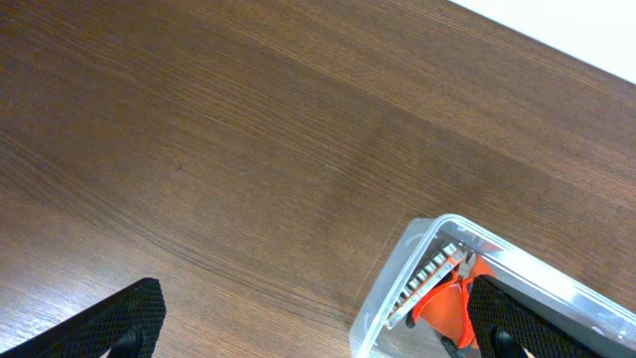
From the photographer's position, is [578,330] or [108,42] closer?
[578,330]

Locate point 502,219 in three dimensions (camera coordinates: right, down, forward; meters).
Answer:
(0.222, 0.047, 0.388)

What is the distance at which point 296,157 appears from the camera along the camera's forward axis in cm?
38.5

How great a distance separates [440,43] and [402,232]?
237 mm

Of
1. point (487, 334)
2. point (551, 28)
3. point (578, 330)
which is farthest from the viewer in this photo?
point (551, 28)

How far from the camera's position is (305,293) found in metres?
0.378

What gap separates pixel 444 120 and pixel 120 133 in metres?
0.390

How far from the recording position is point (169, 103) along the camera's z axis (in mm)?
385

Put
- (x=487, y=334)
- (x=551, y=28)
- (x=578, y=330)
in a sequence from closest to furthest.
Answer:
(x=578, y=330) → (x=487, y=334) → (x=551, y=28)

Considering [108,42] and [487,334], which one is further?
[108,42]

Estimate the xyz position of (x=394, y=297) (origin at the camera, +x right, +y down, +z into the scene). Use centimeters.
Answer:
(6.5, 10.3, 28.2)

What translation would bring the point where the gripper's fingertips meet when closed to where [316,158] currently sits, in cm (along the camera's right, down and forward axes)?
(-0.2, -5.9, 29.1)

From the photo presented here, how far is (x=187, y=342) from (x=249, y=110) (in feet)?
0.921

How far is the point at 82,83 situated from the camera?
383 mm

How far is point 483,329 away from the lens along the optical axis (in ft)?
0.291

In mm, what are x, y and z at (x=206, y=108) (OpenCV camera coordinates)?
(-135, -85, 385)

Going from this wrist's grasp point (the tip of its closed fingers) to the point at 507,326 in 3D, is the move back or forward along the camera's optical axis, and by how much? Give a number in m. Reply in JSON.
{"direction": "back", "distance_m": 0.018}

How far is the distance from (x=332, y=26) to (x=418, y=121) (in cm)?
15.8

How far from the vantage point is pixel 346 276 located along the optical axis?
0.380 m

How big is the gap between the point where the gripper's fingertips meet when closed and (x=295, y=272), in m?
0.294

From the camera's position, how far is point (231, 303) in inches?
14.77

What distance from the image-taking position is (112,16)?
0.388 metres

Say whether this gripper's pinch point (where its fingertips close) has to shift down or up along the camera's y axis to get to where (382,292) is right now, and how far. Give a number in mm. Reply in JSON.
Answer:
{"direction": "down", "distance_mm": 99}

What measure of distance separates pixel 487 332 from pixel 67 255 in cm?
44.7

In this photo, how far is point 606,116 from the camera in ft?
1.306

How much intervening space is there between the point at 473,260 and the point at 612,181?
20.2 cm

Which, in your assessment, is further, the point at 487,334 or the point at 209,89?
the point at 209,89
